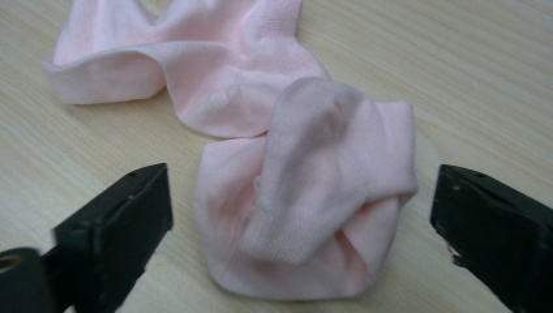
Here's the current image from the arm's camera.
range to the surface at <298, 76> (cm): 15
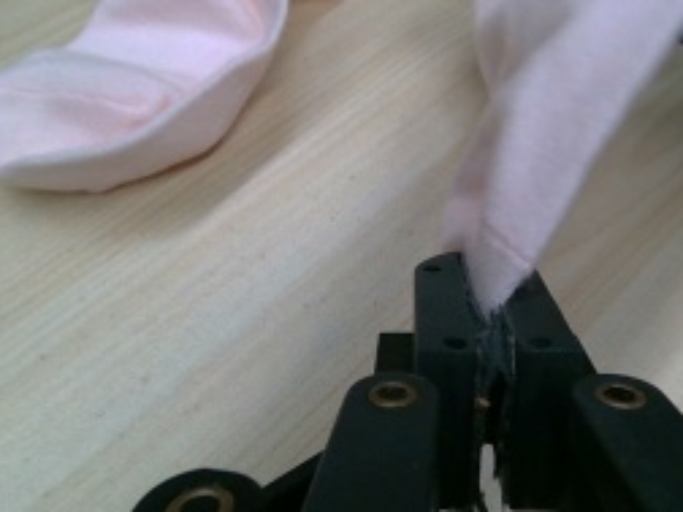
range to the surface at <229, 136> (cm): 18
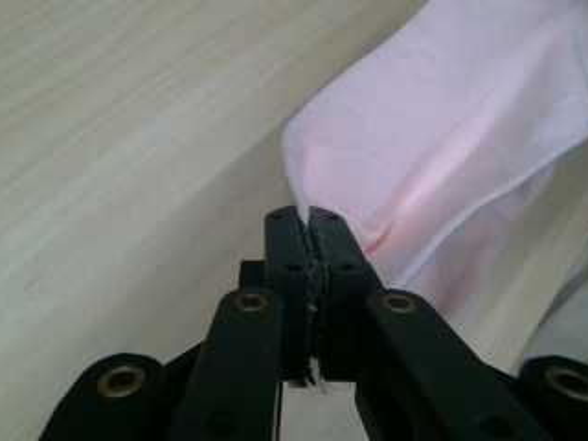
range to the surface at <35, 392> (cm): 15
